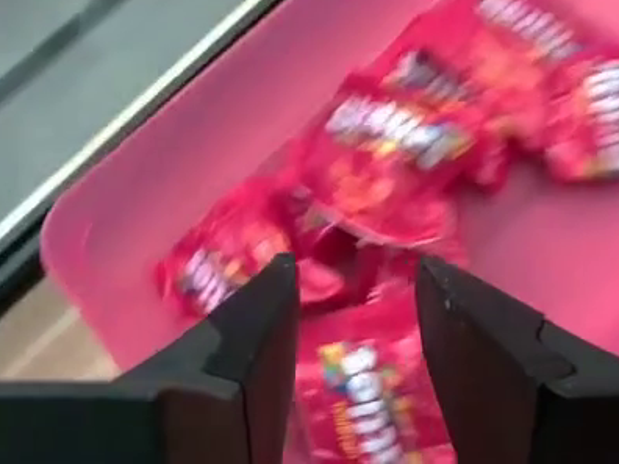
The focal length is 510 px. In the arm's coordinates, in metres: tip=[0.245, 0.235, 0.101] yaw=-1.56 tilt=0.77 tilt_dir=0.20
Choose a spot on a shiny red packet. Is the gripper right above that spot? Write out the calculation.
Shiny red packet: at (364, 399)
Going straight down, the gripper lands at: (383, 327)
Gap right in the picture ≈ -0.007 m
Gap up in the picture ≈ -0.024 m
Picture right, in the arm's axes = (cos(yaw), sin(yaw)) = (cos(-1.56), sin(-1.56)) = (0.011, -1.000)
Picture up, in the arm's axes = (-sin(yaw), cos(yaw)) = (1.000, 0.011)
Move = gap right · picture right + gap up · picture up = -0.007 · (0.011, -1.000) + (-0.024) · (1.000, 0.011) = (-0.024, 0.007) m
New position = tip + move = (0.245, 0.235) + (-0.024, 0.007) = (0.221, 0.242) m
Distance to move = √((-0.024)² + 0.007²) = 0.025 m
Lined up (within 0.02 m)? 0.025 ≥ 0.02, so no
